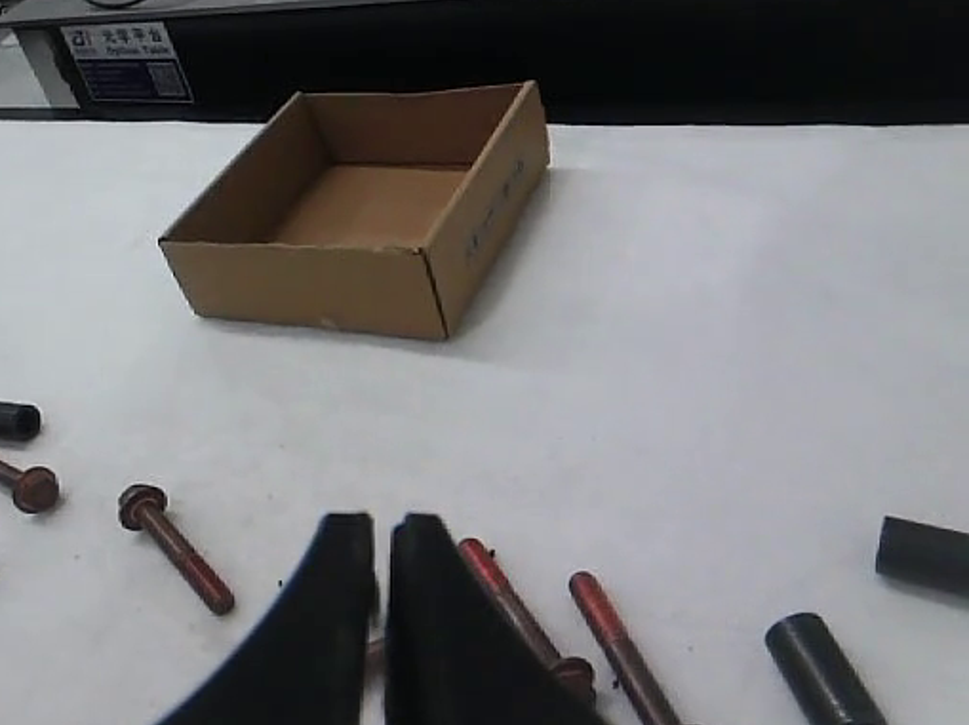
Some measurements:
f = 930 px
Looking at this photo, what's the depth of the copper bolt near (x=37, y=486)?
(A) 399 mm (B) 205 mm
A
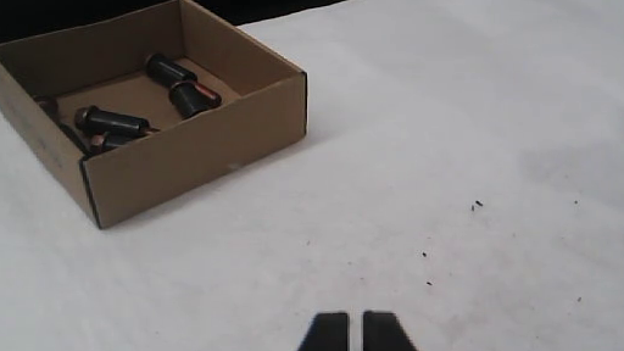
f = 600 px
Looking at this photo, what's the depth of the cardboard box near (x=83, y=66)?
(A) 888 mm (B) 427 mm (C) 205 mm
B
